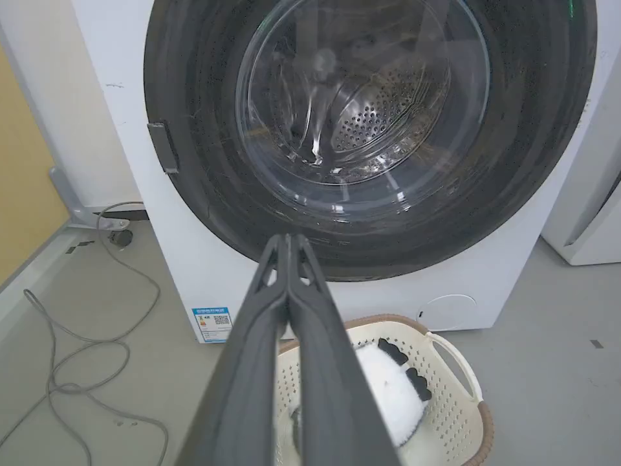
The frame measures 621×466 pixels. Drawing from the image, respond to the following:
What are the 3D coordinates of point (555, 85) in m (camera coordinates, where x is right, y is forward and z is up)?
(0.267, 0.340, 0.160)

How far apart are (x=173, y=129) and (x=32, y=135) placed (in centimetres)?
80.7

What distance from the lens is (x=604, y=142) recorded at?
2.232ft

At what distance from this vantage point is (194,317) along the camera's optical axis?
1.965 feet

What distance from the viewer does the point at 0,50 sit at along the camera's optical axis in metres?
0.718

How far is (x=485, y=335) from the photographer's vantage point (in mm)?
686

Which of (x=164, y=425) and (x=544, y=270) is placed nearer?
(x=164, y=425)

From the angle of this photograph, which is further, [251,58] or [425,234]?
[425,234]

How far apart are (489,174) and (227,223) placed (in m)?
0.350

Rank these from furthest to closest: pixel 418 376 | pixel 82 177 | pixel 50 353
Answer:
1. pixel 82 177
2. pixel 50 353
3. pixel 418 376

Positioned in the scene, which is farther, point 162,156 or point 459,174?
point 459,174

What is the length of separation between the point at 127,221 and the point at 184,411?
27.18 inches

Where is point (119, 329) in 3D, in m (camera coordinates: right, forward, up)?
(-0.452, 0.728, -0.230)

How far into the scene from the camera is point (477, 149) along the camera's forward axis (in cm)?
41.3

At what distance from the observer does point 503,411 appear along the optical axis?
56.3cm

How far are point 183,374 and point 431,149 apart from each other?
0.620 meters

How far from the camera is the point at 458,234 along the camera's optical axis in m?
0.452

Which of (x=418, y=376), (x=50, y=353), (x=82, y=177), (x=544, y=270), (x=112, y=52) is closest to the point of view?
(x=112, y=52)

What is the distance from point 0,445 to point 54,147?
2.613 ft

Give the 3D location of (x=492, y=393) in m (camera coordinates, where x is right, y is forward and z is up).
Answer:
(0.332, 0.589, -0.293)

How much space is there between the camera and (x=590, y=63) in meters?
0.316

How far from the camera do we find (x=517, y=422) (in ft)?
1.791

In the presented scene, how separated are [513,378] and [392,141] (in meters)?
0.509
